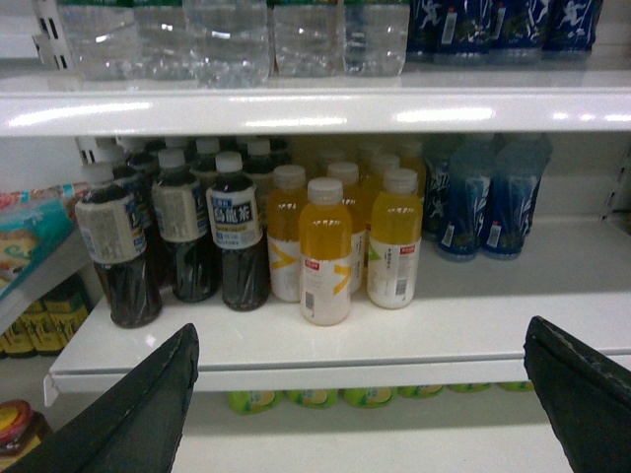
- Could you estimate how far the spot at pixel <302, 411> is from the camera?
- Depth: 700 millimetres.
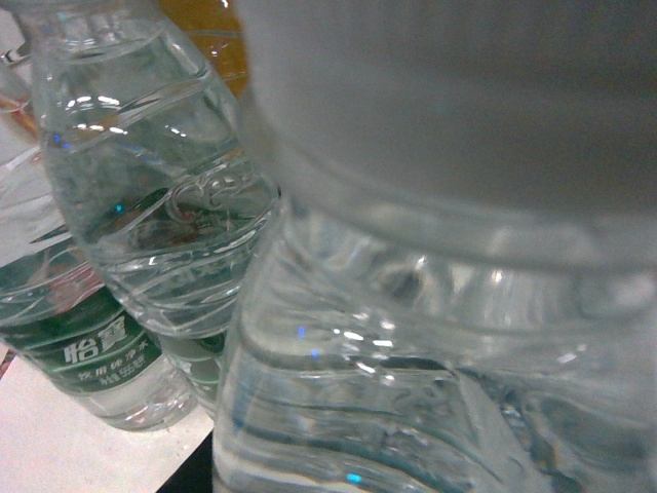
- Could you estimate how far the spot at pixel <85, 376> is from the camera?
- Depth: 177 millimetres.
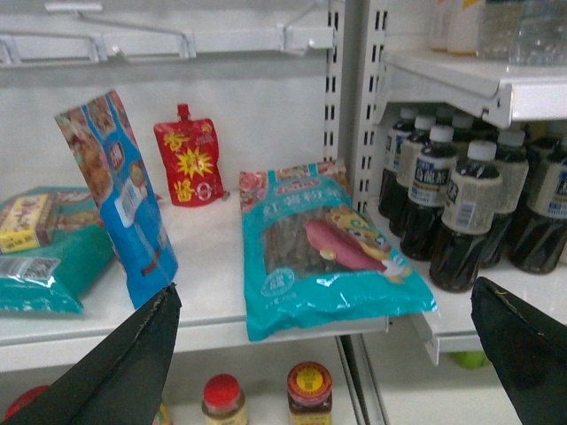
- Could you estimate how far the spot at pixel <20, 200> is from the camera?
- Depth: 493 millimetres.
